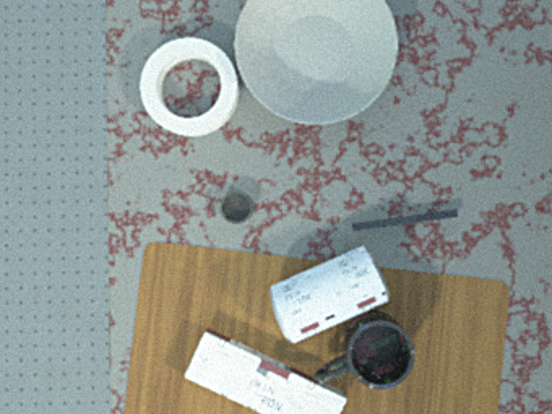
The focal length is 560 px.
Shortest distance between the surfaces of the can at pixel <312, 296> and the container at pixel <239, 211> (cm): 8 centimetres
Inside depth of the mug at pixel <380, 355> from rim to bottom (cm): 6 centimetres
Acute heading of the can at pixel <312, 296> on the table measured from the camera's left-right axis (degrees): 24 deg
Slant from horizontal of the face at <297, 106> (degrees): 41 deg
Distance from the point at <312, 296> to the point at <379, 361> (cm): 13 centimetres
